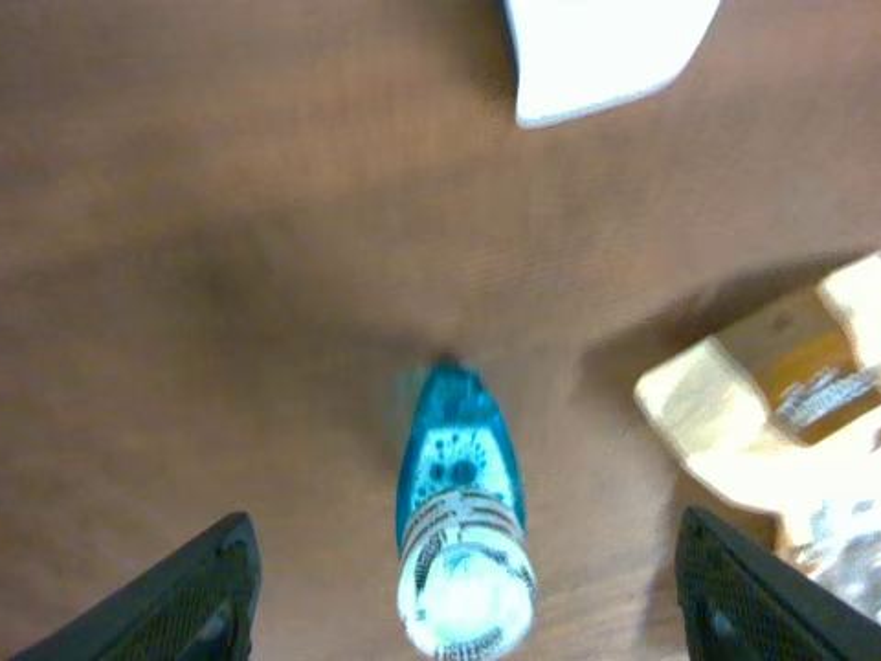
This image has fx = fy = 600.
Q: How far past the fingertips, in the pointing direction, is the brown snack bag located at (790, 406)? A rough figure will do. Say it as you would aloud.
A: Sixteen centimetres
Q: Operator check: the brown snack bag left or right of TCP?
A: Right
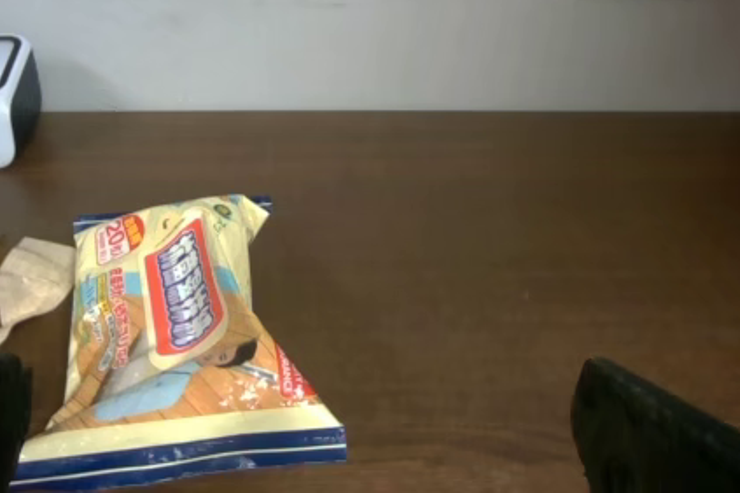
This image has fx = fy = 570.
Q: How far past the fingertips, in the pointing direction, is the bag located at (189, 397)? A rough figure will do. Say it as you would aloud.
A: Ten centimetres
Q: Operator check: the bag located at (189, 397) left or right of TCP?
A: Left
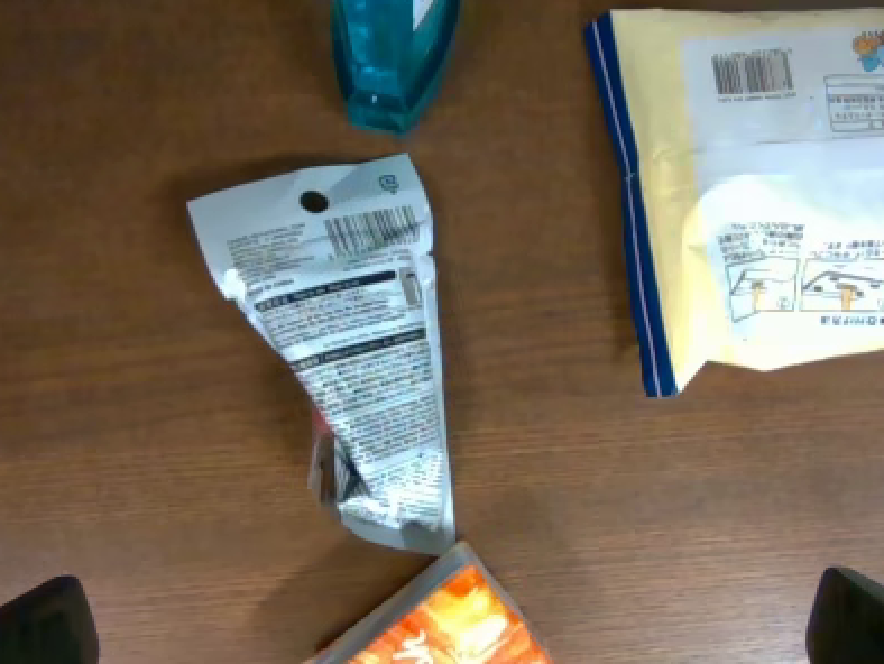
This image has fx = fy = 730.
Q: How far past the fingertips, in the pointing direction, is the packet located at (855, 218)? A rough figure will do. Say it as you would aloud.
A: Seventeen centimetres
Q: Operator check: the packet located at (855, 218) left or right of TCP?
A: Right
